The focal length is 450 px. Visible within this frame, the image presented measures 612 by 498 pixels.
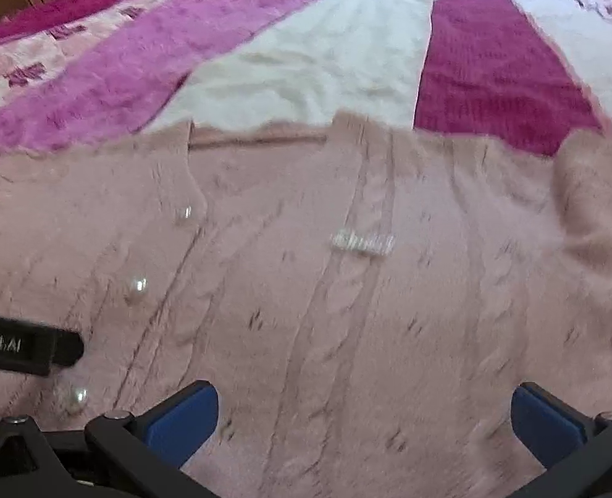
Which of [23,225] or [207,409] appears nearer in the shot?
[207,409]

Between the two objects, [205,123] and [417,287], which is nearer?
[417,287]

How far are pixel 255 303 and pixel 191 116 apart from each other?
31.6 centimetres

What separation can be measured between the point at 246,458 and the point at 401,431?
6.0 centimetres

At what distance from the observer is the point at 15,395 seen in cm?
18.7

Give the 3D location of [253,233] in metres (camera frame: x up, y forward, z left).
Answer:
(0.009, 0.270, 0.031)

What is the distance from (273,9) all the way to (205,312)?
0.872 m

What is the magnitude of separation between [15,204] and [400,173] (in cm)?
32.0

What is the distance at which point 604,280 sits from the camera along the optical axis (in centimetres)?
18.6

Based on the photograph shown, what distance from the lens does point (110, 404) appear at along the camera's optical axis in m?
0.181

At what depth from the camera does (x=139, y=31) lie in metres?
0.809

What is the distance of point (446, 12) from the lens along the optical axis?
29.46 inches

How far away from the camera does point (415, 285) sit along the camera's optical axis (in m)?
0.214

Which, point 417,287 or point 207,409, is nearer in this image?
point 207,409

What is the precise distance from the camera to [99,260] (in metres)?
0.260

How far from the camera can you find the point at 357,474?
0.489 ft

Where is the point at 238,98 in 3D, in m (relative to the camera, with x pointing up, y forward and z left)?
(0.164, 0.484, 0.077)

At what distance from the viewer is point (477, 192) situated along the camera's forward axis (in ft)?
0.919

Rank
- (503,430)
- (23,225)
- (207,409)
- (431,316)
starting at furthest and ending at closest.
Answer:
1. (23,225)
2. (431,316)
3. (503,430)
4. (207,409)

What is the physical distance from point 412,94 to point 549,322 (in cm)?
32.8

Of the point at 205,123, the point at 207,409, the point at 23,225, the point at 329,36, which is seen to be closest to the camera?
the point at 207,409

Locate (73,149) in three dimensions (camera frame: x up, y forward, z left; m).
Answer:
(0.102, 0.419, 0.238)

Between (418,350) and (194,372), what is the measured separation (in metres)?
0.096
